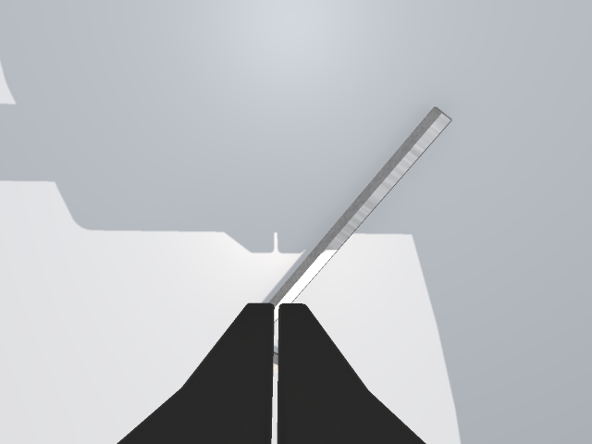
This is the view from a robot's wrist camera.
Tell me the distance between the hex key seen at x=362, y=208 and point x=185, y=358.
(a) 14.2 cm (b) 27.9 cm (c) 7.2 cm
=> c
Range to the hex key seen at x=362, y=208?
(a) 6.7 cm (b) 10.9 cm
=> b
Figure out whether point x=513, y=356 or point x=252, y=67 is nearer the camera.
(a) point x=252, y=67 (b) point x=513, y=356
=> a
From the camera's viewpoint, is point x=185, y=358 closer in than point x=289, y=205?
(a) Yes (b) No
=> b
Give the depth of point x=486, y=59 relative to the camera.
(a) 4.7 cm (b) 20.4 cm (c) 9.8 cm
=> c
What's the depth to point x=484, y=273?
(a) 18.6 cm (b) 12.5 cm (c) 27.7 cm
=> b
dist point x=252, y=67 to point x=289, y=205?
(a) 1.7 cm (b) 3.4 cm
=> b
